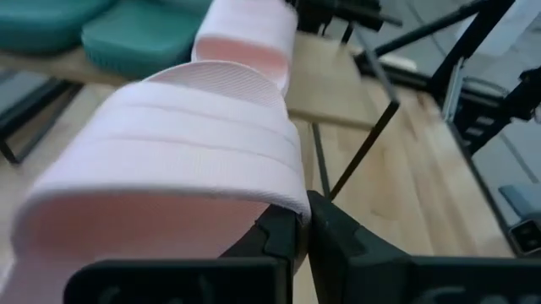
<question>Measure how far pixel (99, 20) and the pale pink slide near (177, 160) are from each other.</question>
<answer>385 mm</answer>
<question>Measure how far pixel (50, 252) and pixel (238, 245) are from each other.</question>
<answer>85 mm</answer>
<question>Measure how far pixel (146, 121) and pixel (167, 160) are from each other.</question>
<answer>21 mm</answer>
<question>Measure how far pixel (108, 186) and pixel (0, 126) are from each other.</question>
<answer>561 mm</answer>
